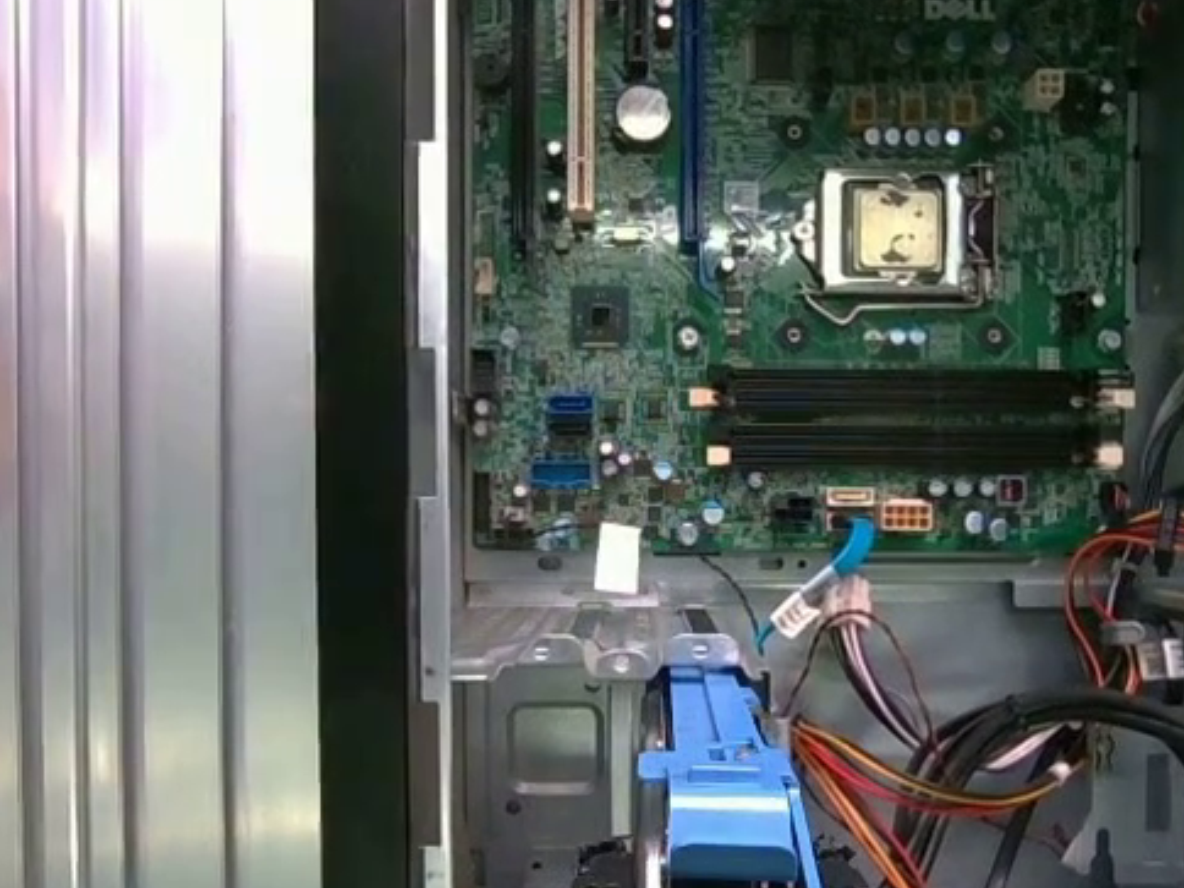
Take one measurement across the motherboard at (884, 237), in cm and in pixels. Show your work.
Physical size ~ 24.6 cm
Edge pixels: (474, 235), (1127, 239)
Size in pixels = sqrt((1127 - 474)**2 + (239 - 235)**2) = 653 px
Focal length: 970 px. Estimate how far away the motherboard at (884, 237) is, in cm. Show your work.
Depth = focal length * physical size / size in pixels = 970 * 24.6 / 653 = 36.5 cm
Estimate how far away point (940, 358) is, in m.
0.363
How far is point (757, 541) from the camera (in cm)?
36.4
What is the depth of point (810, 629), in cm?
37.1
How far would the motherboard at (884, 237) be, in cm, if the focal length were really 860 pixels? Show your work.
Depth = focal length * physical size / size in pixels = 860 * 24.6 / 653 = 32.4 cm
